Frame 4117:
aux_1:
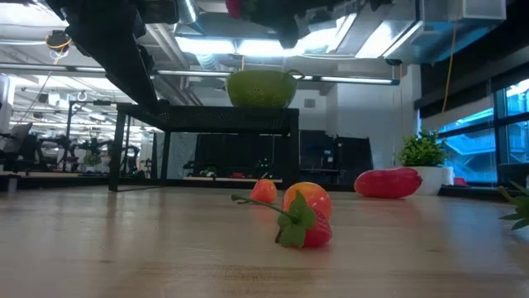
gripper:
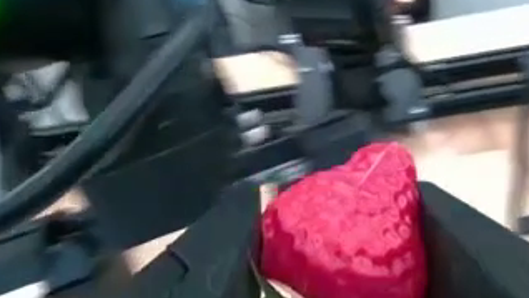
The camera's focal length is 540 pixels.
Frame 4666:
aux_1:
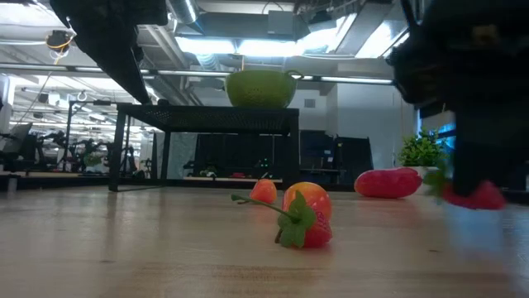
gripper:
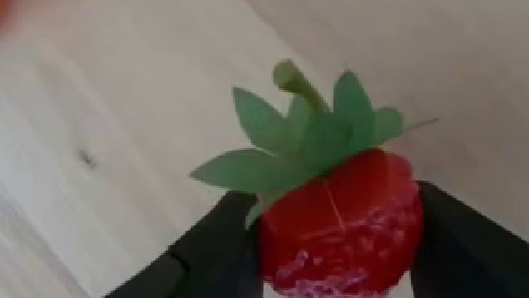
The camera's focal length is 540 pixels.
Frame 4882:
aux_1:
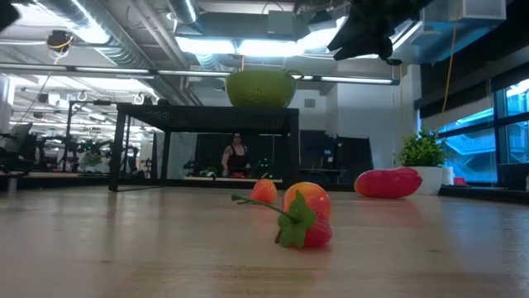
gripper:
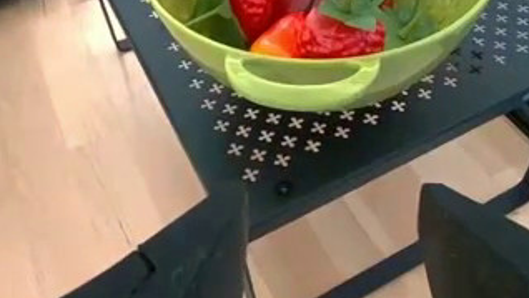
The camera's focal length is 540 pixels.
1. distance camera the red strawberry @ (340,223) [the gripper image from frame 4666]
About 8.8 cm.
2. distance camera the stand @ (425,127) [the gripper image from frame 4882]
About 25.1 cm.
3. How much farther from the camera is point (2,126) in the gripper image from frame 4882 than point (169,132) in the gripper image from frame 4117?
29.6 cm.
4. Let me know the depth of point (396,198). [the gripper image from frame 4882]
About 40.5 cm.
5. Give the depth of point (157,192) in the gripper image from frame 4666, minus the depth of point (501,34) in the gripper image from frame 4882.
-13.5 cm.
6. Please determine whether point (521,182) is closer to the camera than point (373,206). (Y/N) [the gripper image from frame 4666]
N.
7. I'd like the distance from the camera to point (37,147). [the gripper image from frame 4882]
About 45.9 cm.
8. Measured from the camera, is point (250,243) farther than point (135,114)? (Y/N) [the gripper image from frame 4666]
N.
